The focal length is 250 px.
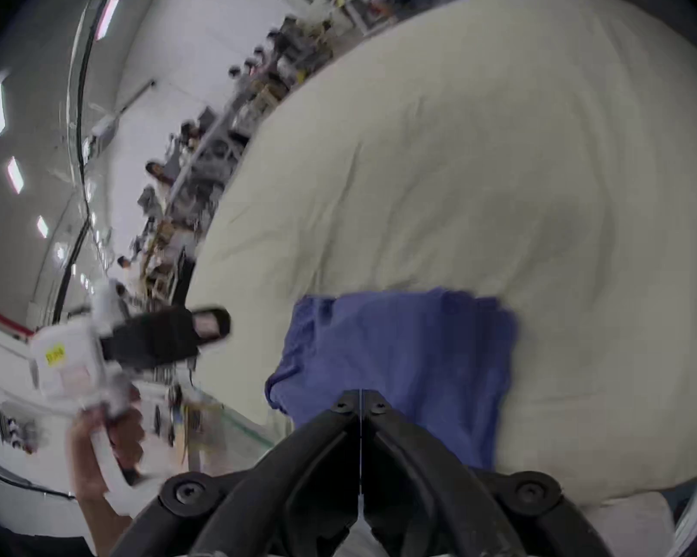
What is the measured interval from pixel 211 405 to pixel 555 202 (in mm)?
1816

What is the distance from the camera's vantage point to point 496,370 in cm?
16.6

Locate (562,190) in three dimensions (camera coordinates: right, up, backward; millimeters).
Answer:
(205, 87, -166)

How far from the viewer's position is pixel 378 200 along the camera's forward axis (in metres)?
0.323

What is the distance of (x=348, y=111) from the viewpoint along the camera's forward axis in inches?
19.84

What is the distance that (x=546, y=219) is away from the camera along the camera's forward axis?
0.567 ft

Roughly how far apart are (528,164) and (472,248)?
0.118 m

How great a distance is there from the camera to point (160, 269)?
10.656 ft

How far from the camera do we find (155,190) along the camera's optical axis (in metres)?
1.966

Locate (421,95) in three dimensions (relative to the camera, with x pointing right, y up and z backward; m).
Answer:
(0.127, 0.331, -0.348)

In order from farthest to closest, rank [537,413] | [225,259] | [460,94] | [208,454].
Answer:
[208,454] > [225,259] > [460,94] > [537,413]

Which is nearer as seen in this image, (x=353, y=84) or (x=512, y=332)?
(x=512, y=332)

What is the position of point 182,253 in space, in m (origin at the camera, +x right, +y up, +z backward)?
(-1.398, 0.218, -1.764)

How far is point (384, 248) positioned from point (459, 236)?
3.61 inches

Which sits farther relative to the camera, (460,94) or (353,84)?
(353,84)

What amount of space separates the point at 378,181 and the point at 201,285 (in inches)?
29.47

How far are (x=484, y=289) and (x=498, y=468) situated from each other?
161 mm

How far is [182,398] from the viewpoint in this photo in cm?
110.4

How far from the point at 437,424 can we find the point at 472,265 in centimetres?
14.7

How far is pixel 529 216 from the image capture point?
0.186m

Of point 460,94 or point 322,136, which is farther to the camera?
point 322,136

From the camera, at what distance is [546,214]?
0.574 feet

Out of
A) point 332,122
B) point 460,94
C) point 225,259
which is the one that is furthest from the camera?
point 225,259
